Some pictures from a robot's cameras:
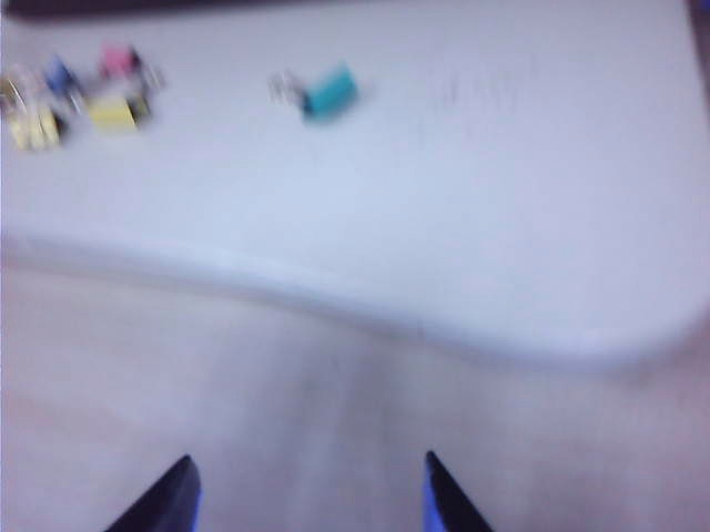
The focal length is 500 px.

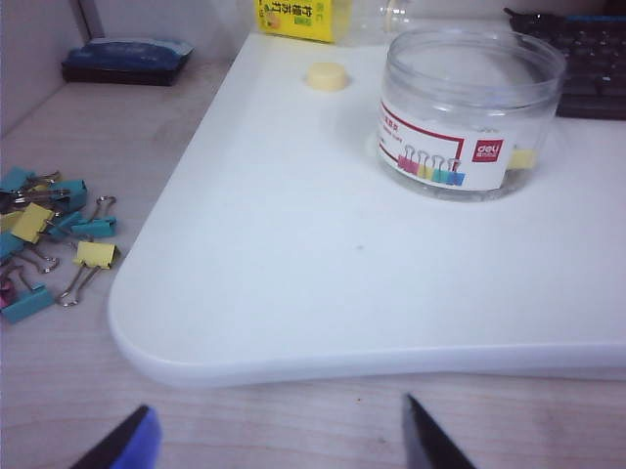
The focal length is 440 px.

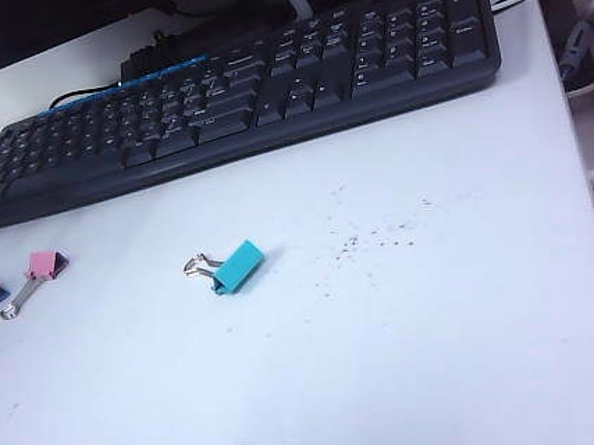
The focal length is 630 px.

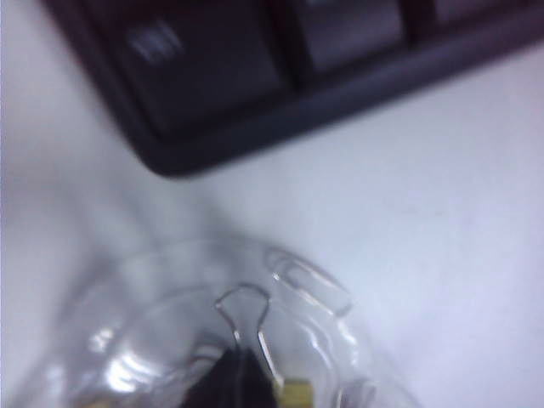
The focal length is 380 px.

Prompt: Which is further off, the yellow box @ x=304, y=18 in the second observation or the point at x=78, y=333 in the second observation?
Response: yellow box @ x=304, y=18 in the second observation

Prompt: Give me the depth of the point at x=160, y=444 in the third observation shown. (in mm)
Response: 241

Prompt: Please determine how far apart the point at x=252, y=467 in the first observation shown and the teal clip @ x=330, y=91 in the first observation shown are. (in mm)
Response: 160

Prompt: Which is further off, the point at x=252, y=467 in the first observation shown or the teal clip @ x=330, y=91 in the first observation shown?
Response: teal clip @ x=330, y=91 in the first observation shown

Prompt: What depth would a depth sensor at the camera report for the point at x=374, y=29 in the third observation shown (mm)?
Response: 419

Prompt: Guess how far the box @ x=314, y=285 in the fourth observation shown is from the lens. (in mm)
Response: 107

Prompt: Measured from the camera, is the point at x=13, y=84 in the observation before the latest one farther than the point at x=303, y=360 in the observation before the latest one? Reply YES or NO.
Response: YES

